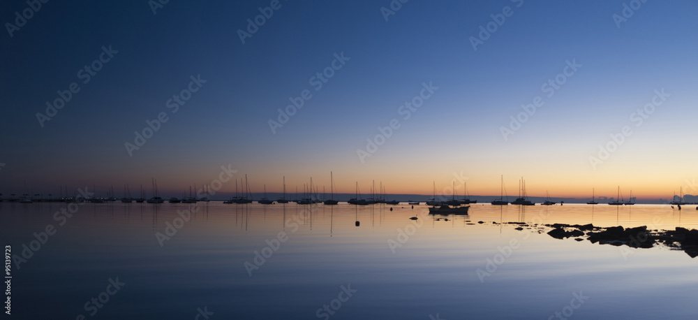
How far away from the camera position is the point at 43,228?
57.1m

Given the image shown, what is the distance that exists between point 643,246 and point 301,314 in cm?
3879

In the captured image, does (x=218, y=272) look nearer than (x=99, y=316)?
No

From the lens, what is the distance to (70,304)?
20.4 meters

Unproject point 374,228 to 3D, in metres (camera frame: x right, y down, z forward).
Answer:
(3.72, 9.95, 65.94)

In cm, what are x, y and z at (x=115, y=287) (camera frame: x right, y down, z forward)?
(-1243, 678, 2402)

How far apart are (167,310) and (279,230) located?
41.2m

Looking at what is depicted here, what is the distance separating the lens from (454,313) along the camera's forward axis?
65.1 ft

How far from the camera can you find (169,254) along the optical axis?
118 ft

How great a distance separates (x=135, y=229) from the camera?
58.5 meters

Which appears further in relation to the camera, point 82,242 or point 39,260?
point 82,242

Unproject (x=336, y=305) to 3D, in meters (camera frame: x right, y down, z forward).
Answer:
(-0.60, 6.78, 21.02)

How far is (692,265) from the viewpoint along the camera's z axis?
3225cm

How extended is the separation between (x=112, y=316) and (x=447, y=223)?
63206 mm

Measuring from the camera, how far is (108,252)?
1451 inches

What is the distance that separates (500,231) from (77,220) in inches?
2668

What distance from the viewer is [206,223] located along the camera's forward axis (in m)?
70.5

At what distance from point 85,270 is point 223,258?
9251mm

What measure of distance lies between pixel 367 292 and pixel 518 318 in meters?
7.64

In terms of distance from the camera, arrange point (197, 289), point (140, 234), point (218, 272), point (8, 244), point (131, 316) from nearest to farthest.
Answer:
point (131, 316), point (197, 289), point (218, 272), point (8, 244), point (140, 234)

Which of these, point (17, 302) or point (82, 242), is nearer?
point (17, 302)

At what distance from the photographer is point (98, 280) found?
25.6 metres

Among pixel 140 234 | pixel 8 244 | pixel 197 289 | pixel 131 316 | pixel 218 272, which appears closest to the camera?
pixel 131 316
